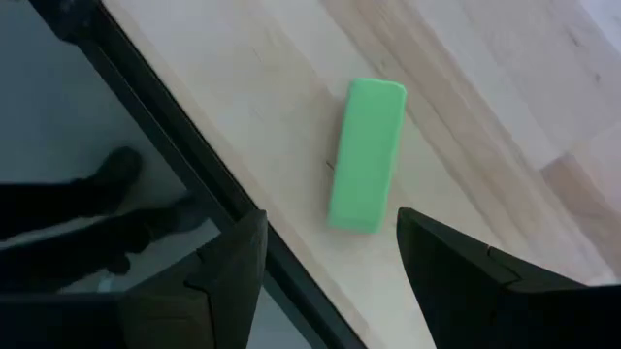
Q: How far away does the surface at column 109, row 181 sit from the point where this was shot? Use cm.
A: 14.9
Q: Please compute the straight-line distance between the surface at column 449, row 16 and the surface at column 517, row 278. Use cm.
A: 9.6
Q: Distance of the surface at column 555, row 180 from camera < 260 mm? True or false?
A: true
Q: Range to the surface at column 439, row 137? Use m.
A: 0.122
